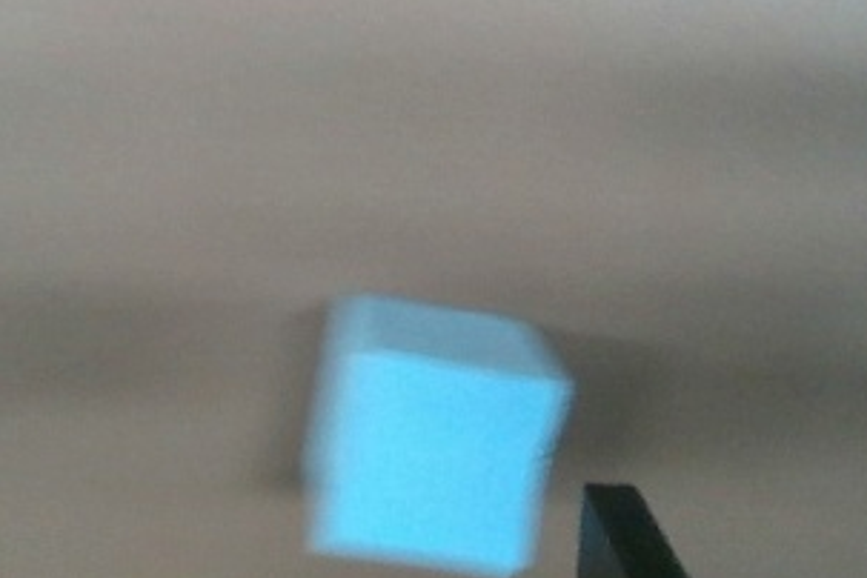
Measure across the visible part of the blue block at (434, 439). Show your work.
Actual size ≈ 7.8 cm
Edge pixels: (411, 564), (458, 310)
Apparent size = √((458 - 411)² + (564 - 310)²) = 258 px
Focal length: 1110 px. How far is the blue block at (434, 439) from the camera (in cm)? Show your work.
Distance = focal length · actual size / apparent size = 1110 · 7.8 / 258 = 33.6 cm
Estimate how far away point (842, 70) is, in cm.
35.8
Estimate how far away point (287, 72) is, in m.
0.354
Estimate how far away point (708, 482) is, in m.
0.373
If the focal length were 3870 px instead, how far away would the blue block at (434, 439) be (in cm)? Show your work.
Distance = focal length · actual size / apparent size = 3870 · 7.8 / 258 = 117.0 cm
